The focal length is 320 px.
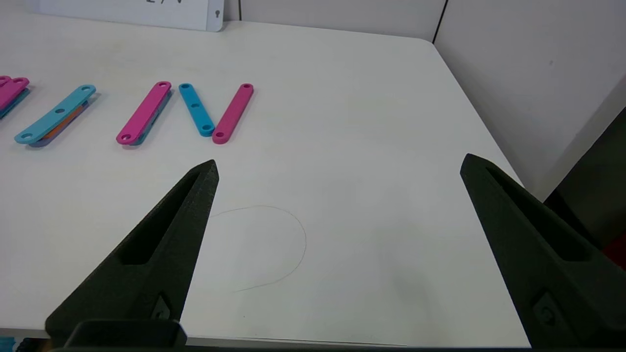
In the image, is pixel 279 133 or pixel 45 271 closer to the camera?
pixel 45 271

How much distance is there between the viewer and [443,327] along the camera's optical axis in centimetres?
21.9

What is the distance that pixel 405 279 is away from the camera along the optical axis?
0.803 feet

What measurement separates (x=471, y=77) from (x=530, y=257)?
52.8cm

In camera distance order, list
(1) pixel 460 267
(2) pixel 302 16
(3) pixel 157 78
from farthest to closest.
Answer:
(2) pixel 302 16 > (3) pixel 157 78 > (1) pixel 460 267

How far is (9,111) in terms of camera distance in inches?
14.10

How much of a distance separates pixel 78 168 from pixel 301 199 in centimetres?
21.7

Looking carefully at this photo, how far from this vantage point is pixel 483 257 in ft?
0.87

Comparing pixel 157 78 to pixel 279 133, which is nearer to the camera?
pixel 279 133

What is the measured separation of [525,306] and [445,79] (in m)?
0.50

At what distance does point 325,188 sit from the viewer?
0.31 meters

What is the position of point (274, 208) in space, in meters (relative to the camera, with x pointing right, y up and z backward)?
(-0.037, -0.025, -0.286)

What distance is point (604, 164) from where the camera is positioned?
1.15 m

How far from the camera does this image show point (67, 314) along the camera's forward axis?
0.215ft

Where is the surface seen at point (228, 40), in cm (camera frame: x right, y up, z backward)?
(-15.2, 24.4, -55.4)

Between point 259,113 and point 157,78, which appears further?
point 157,78

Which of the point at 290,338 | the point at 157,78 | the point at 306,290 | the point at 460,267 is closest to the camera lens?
the point at 290,338

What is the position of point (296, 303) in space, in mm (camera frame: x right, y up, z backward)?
(-14, -87, -223)

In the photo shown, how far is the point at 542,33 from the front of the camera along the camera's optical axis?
385 mm

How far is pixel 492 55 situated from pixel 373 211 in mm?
356

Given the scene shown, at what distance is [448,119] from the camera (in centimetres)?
42.7

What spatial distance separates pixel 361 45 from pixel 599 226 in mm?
1182

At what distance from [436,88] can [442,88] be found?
1.1cm
